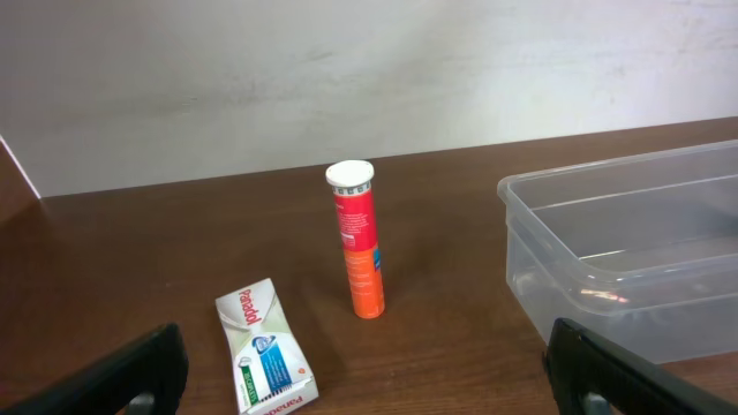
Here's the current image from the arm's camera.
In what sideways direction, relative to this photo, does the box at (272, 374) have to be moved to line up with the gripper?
right
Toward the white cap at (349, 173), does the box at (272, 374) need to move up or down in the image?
up
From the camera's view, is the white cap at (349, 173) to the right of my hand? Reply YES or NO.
NO
